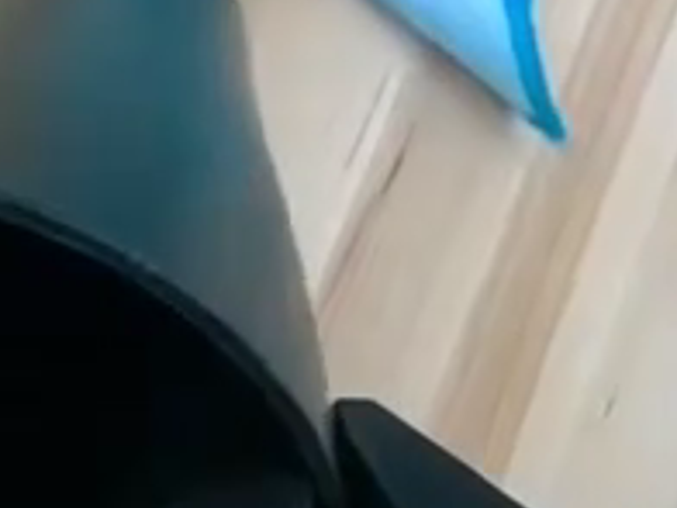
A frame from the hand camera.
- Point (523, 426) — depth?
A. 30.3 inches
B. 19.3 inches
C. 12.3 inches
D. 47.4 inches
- C
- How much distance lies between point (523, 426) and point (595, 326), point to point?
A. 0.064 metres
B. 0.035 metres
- B
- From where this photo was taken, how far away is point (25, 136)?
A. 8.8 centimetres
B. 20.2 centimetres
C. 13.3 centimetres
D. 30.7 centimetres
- A
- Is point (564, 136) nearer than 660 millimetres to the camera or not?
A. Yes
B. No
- A
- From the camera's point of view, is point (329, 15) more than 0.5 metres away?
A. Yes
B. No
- B
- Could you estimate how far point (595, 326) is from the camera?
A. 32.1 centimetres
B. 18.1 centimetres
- A
